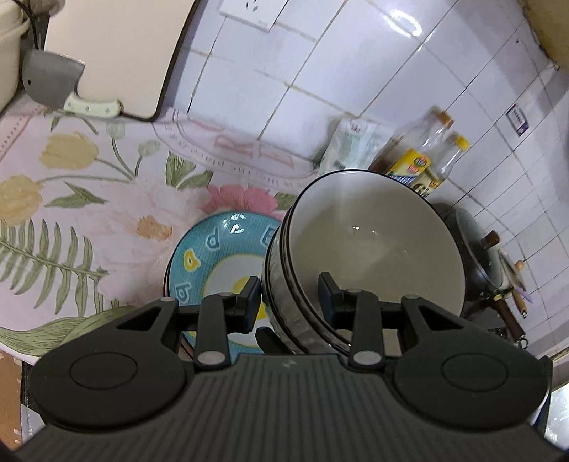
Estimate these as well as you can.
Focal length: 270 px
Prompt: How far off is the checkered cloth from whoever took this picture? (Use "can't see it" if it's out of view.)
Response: can't see it

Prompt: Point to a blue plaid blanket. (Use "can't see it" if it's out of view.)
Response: can't see it

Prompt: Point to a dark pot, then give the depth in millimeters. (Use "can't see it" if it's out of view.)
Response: (473, 249), 522 millimetres

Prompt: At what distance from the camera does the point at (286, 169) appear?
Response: 496 millimetres

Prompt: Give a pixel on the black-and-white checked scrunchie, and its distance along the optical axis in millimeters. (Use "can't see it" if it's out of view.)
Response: can't see it

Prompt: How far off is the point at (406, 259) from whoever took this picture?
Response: 190 millimetres

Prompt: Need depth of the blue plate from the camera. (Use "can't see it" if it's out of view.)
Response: 291 millimetres

